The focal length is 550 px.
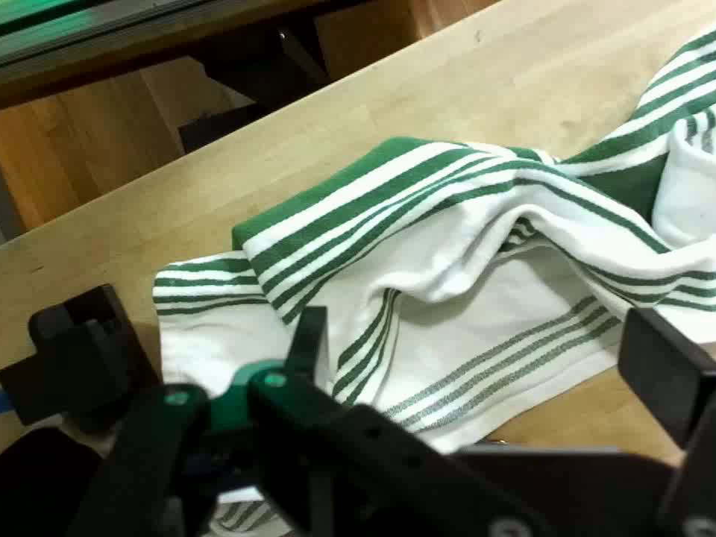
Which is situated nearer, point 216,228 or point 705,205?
point 705,205

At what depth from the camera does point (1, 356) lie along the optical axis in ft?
1.422

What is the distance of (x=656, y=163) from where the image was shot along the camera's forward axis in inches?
13.40

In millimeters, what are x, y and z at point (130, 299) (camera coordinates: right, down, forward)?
(-173, 24, 420)

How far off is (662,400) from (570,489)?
6.6 centimetres

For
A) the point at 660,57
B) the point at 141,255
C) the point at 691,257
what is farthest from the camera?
the point at 141,255

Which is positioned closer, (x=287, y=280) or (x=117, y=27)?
(x=287, y=280)

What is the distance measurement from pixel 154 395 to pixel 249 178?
309 mm

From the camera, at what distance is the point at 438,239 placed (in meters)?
0.333

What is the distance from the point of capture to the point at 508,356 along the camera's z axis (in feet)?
1.314

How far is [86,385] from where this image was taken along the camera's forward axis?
371 mm

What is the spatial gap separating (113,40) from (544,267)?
1.232 ft

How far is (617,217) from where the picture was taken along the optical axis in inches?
13.42

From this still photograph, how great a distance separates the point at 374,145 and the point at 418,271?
106 millimetres

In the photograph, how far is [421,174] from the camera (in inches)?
13.40

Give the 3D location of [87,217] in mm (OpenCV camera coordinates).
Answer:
(-203, -38, 416)

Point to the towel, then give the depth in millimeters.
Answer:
(426, 232), 336 millimeters

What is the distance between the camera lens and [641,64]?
0.364 meters
